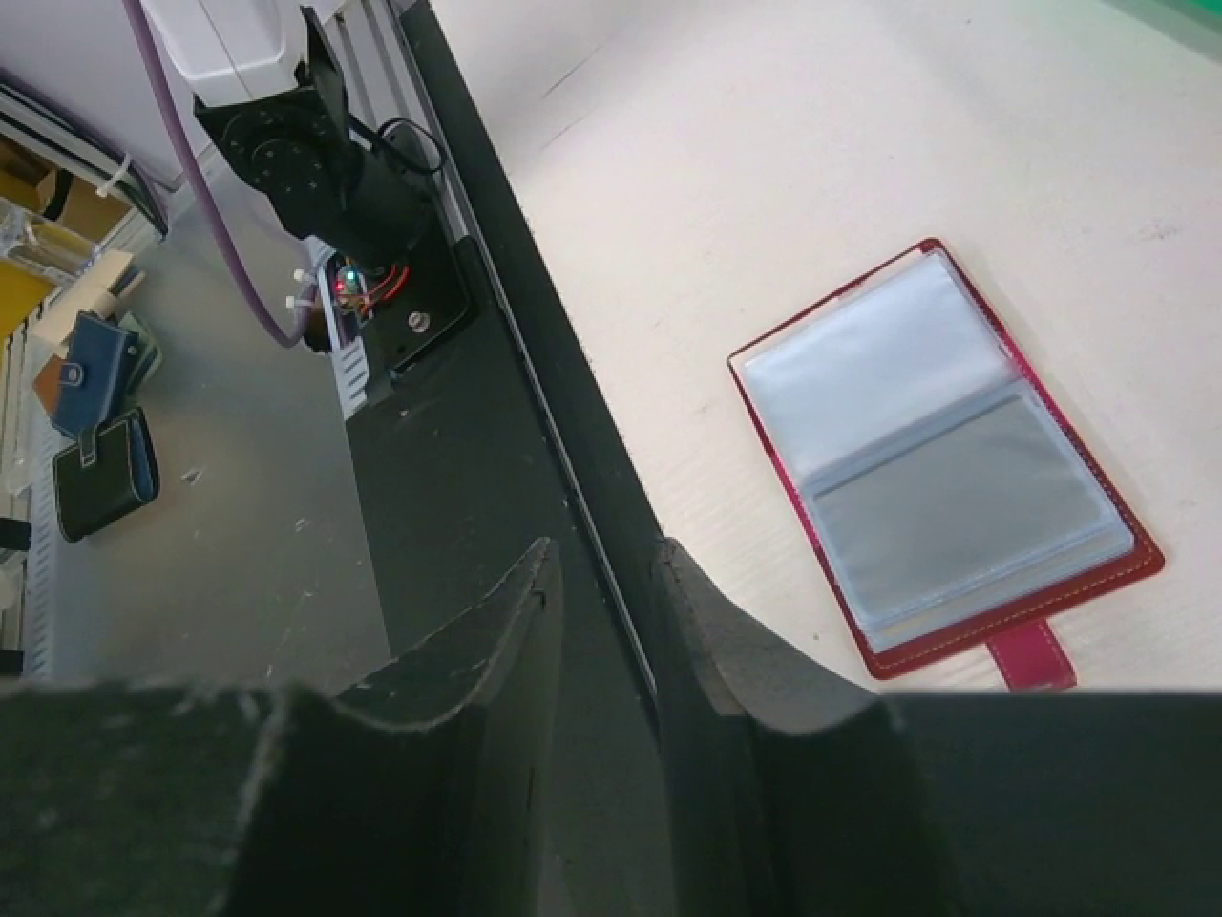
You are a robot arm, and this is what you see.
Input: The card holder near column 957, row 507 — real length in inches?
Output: Approx. 6.0 inches.
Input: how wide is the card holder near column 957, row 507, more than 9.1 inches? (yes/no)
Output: No.
